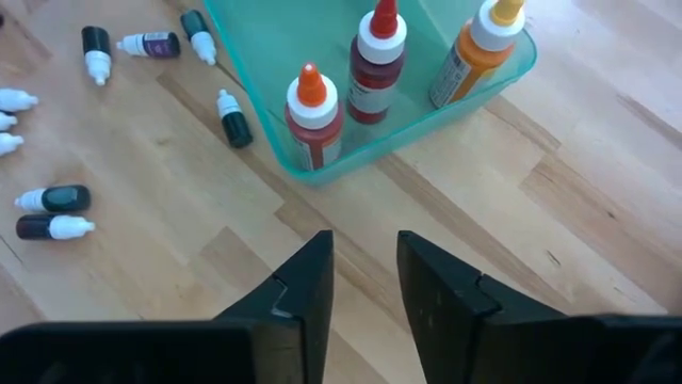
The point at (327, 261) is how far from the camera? about 85 mm
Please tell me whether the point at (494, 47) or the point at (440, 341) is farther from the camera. the point at (494, 47)
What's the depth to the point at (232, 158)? about 276 mm
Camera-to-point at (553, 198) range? about 272 mm
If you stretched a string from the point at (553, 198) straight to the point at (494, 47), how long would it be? about 135 mm
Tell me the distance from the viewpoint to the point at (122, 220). about 264 mm
